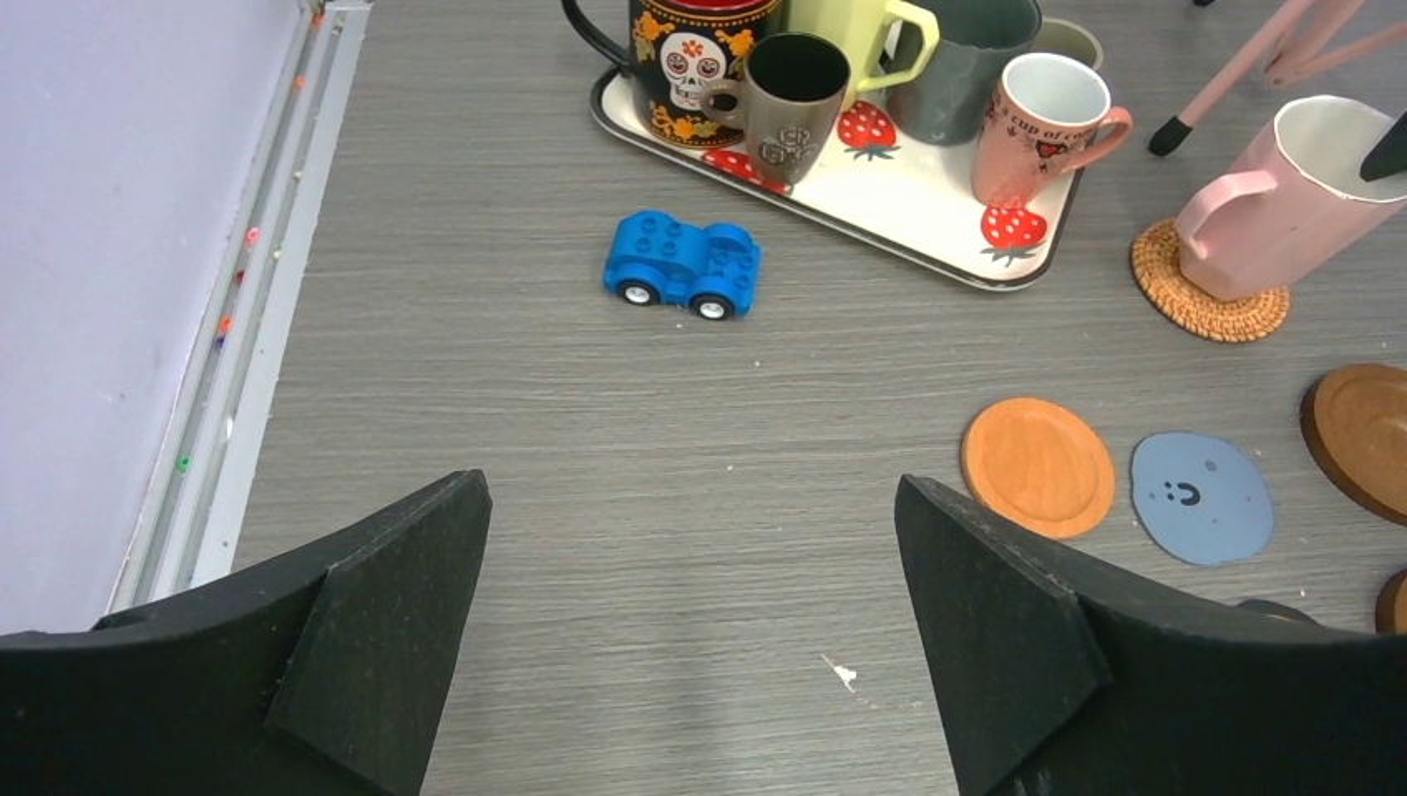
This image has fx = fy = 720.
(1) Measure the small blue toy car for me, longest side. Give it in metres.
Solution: 0.092m.
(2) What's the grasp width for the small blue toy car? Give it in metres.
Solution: 0.050m.
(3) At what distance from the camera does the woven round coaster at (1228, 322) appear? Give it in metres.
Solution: 0.479m.
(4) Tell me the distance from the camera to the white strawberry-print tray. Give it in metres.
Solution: 0.521m.
